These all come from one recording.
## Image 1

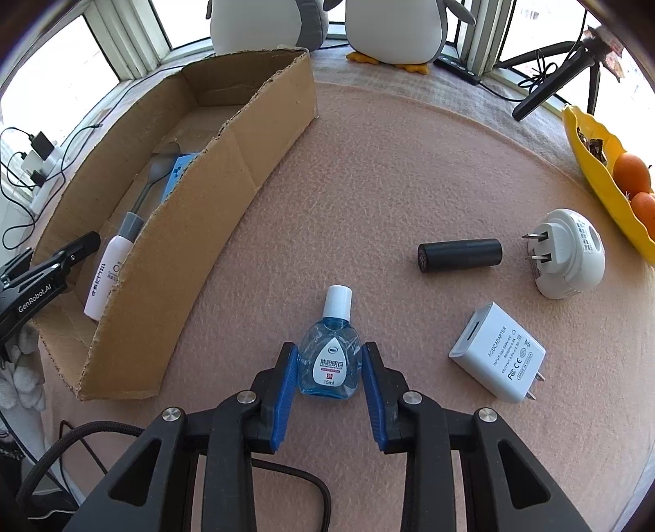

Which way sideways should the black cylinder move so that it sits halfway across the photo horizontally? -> Left
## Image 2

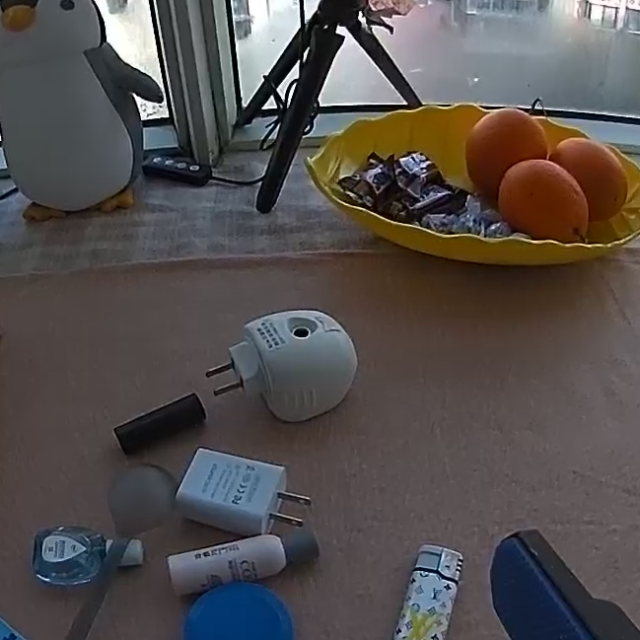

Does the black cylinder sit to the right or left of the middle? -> Left
